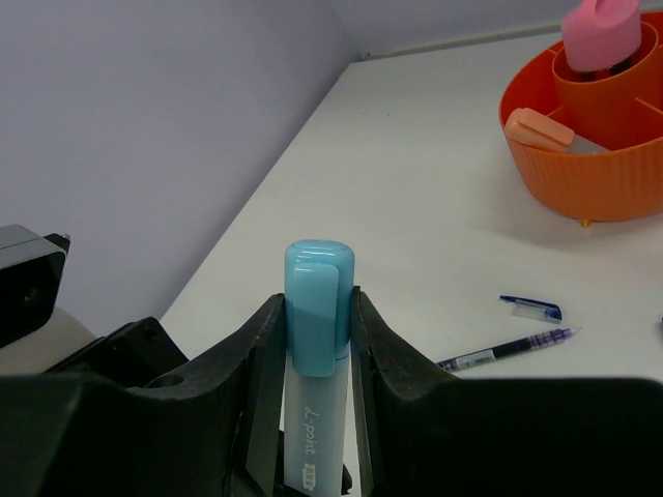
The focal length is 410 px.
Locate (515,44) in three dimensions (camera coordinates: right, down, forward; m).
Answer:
(0.236, -0.270, 0.527)

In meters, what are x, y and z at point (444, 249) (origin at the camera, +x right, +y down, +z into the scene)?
(0.110, -0.003, 0.405)

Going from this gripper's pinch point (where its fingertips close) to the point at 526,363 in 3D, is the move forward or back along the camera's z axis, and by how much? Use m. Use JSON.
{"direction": "forward", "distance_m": 0.155}

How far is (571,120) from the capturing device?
300mm

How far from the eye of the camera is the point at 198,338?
1.775 ft

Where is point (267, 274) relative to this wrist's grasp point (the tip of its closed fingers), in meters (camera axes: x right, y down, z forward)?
(-0.081, 0.011, 0.387)

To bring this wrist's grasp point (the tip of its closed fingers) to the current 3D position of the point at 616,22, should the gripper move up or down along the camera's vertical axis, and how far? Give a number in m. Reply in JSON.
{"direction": "up", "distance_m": 0.156}

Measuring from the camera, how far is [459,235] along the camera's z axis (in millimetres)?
404

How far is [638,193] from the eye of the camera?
0.908 feet

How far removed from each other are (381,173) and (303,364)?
1.368 feet

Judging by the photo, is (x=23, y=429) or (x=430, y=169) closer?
(x=23, y=429)

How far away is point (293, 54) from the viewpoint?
69.9 cm

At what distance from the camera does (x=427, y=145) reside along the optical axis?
0.507 meters

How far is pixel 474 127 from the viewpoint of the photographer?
1.569 ft

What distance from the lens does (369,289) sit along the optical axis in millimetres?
429

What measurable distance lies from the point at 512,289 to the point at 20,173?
57.0 centimetres

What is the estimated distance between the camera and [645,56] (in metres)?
0.261

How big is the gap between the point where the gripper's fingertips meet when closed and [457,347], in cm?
22.8

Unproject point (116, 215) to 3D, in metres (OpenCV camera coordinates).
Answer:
(-0.308, -0.051, 0.577)

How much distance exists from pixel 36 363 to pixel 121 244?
1.536 feet

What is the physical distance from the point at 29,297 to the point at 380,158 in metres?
0.447

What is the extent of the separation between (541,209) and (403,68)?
0.379 meters

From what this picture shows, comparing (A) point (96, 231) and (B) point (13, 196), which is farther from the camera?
(A) point (96, 231)

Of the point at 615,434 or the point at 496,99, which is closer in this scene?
the point at 615,434

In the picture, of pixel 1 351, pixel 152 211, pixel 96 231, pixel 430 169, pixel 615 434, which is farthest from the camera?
pixel 152 211

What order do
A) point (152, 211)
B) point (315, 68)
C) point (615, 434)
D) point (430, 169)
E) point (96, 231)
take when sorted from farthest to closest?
point (315, 68), point (152, 211), point (96, 231), point (430, 169), point (615, 434)

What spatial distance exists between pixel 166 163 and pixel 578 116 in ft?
1.735
